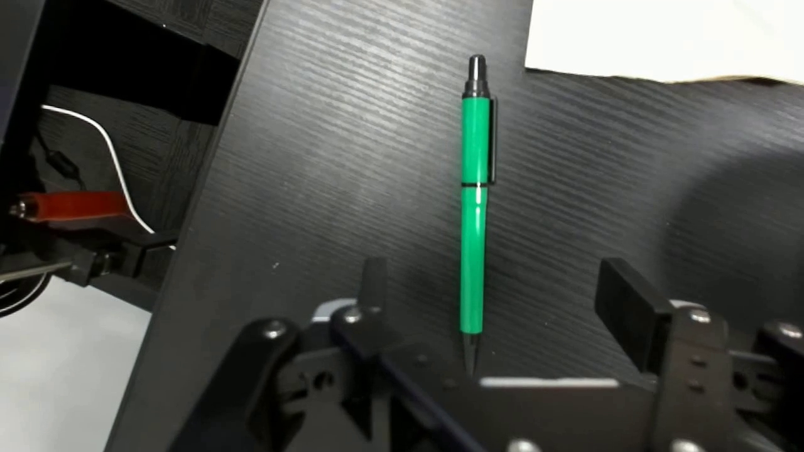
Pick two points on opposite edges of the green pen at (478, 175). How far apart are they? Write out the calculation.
Real size: about 13.5 cm
Edges: (477, 356), (479, 55)
Size in pixels = sqrt((479 - 477)^2 + (356 - 55)^2) = 301 px
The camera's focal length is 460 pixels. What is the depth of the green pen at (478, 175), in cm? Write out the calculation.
Depth = focal length * real size / size in pixels = 460 * 13.5 / 301 = 20.6 cm
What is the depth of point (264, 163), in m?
0.21
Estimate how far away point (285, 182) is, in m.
0.21
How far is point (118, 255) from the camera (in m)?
0.28
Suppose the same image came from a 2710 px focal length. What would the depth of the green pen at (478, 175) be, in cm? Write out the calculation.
Depth = focal length * real size / size in pixels = 2710 * 13.5 / 301 = 121.5 cm
